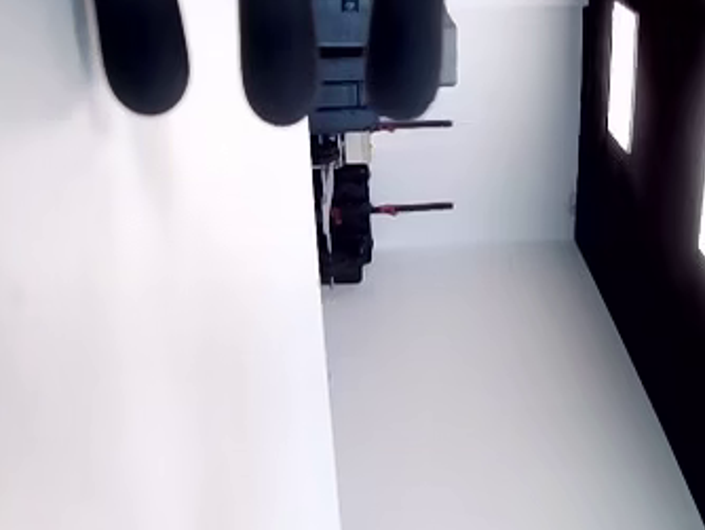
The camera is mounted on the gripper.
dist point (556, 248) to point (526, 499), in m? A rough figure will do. 1.9
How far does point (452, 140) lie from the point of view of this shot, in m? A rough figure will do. 4.7
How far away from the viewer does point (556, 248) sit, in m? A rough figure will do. 4.9
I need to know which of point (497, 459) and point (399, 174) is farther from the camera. point (399, 174)
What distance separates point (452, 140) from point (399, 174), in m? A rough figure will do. 0.3
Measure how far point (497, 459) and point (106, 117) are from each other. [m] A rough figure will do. 3.5
